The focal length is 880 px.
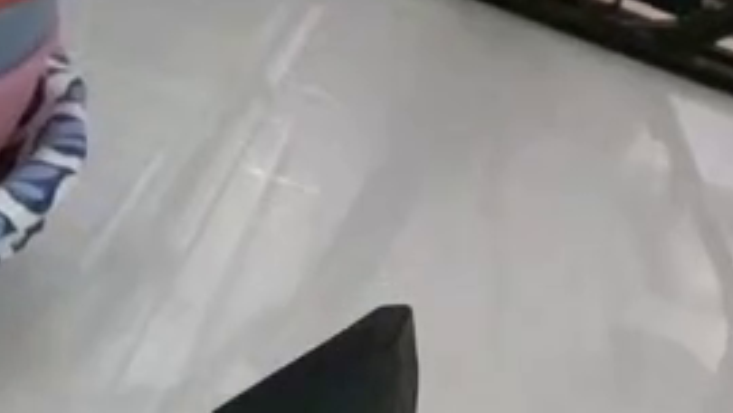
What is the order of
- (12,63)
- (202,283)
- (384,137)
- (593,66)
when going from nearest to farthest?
(12,63) → (202,283) → (384,137) → (593,66)

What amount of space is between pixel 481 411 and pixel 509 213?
14.6 centimetres

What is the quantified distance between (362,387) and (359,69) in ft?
1.501

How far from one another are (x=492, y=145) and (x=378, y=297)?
17.1cm

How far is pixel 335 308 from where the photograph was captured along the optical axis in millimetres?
348

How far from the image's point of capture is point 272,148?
1.423 feet

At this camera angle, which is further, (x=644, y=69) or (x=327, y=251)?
(x=644, y=69)

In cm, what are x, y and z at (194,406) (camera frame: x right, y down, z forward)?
(-5.2, 6.3, 29.1)

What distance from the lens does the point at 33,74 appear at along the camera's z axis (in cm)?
24.9

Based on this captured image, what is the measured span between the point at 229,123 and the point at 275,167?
36 millimetres

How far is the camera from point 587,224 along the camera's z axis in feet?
1.513

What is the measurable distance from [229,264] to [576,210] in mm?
203

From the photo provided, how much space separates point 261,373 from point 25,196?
10.6cm

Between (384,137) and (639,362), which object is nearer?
(639,362)

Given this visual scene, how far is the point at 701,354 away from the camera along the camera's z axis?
0.390 m

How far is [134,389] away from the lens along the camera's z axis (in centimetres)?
29.1

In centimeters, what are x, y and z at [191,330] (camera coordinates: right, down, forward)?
(-5.8, 4.2, 31.9)

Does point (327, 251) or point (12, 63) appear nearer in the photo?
point (12, 63)

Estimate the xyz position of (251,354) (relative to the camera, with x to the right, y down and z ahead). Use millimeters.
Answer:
(-38, 51, 316)

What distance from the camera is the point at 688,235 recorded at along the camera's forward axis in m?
0.484

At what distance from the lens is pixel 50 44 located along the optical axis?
0.255 m

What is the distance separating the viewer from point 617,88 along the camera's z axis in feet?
2.102

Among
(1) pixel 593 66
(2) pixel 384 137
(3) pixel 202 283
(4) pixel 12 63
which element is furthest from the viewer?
(1) pixel 593 66
